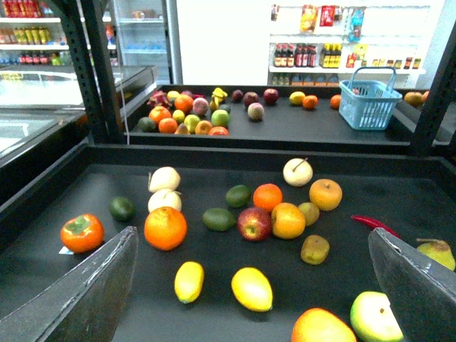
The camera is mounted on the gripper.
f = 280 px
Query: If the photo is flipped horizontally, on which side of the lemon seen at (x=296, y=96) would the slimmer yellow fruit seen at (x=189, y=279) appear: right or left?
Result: right
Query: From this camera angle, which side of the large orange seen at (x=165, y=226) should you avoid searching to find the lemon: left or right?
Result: left
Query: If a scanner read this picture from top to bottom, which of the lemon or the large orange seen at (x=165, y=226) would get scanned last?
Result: the large orange
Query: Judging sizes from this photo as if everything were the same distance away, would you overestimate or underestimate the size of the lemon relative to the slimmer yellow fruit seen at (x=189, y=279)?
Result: underestimate
